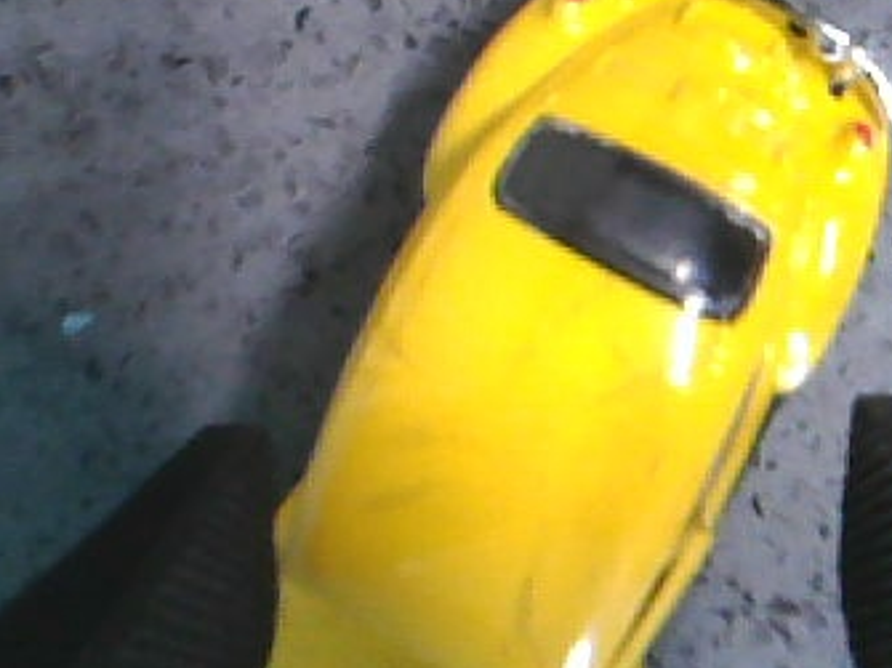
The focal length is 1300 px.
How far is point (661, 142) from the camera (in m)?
0.122
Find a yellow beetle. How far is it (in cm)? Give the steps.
Location: (635, 254)
Edges: (372, 311), (731, 490)
Size in the image = sqrt((731 - 372)**2 + (490 - 311)**2) = 401 px
Real size ~ 3.9 cm
Depth = focal length * real size / size in the image = 1300 * 3.9 / 401 = 12.6 cm
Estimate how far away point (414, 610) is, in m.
0.123
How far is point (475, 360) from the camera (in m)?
0.119
